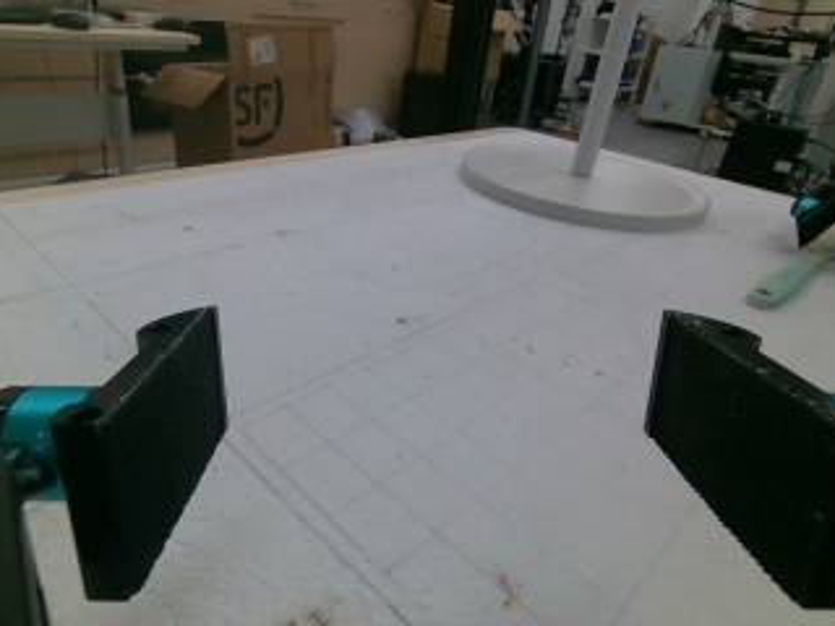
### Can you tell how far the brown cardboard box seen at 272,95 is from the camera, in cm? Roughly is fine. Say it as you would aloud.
One hundred eighty-eight centimetres

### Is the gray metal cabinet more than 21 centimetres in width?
Yes

